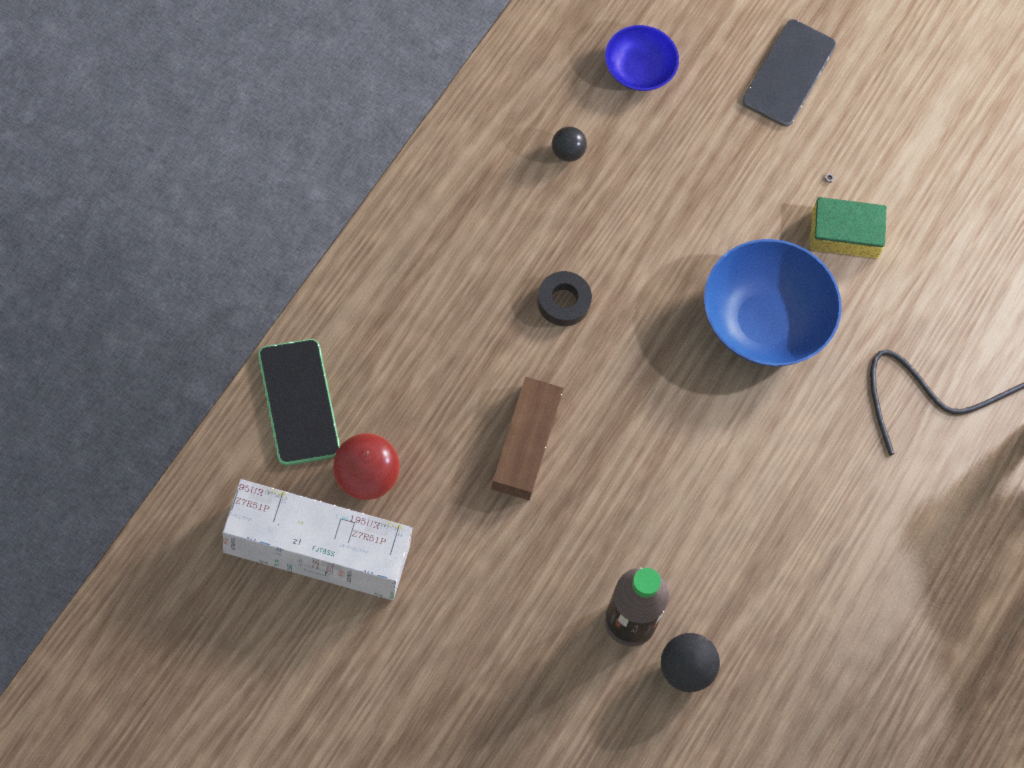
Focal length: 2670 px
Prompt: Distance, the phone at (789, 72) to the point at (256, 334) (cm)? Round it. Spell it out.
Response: one hundred ten centimetres

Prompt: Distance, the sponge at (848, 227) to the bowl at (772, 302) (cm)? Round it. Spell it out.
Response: thirteen centimetres

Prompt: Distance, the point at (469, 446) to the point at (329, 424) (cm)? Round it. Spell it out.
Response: seventeen centimetres

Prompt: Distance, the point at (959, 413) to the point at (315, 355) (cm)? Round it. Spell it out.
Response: seventy-seven centimetres

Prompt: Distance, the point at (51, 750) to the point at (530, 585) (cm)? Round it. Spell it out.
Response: fifty-seven centimetres

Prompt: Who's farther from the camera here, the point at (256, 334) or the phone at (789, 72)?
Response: the point at (256, 334)

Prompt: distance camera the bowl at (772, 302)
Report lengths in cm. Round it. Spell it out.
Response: three hundred twenty-two centimetres

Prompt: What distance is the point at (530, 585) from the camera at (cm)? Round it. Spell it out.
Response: three hundred five centimetres

